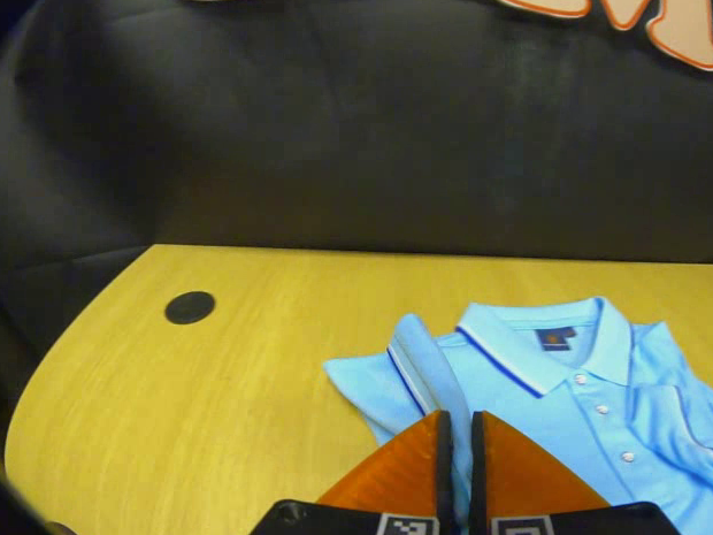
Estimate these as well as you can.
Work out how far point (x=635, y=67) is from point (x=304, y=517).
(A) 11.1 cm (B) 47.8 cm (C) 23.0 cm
B
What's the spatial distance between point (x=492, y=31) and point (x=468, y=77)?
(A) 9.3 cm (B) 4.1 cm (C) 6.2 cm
C
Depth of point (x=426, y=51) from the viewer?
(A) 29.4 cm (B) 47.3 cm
A
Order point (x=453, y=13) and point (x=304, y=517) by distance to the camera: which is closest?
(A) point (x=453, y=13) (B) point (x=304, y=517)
B
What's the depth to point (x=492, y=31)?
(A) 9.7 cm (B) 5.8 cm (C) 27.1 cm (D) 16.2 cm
C
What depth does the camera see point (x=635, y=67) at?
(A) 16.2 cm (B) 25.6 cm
B
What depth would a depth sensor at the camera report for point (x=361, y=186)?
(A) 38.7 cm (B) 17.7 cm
A
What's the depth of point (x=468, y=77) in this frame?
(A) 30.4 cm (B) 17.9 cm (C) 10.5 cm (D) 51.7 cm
A
